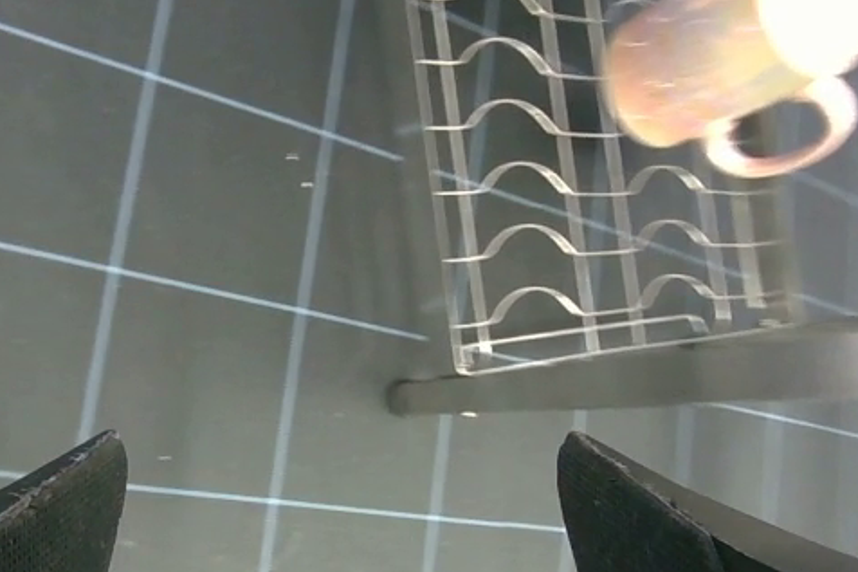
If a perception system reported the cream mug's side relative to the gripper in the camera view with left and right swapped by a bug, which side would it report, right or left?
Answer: left
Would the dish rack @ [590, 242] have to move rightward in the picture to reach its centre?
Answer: no
